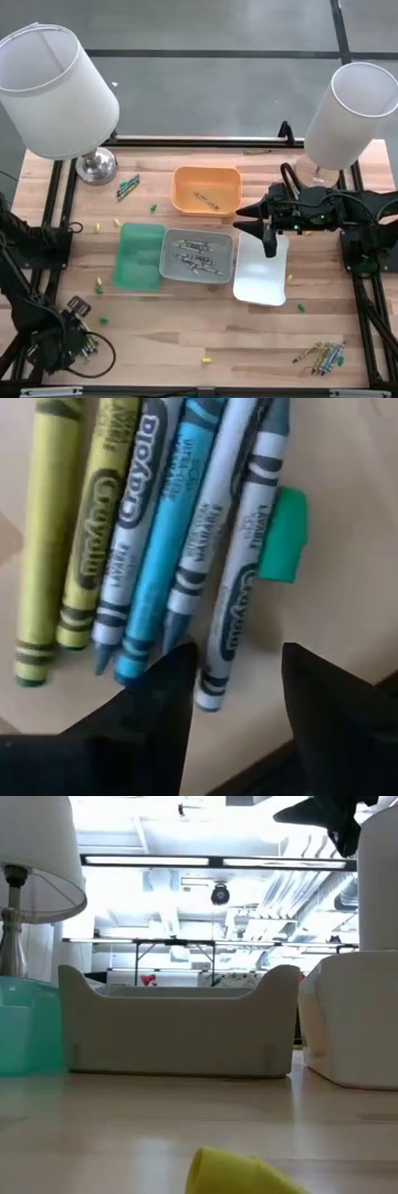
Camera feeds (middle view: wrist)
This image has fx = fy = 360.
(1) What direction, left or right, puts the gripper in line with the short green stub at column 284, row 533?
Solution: right
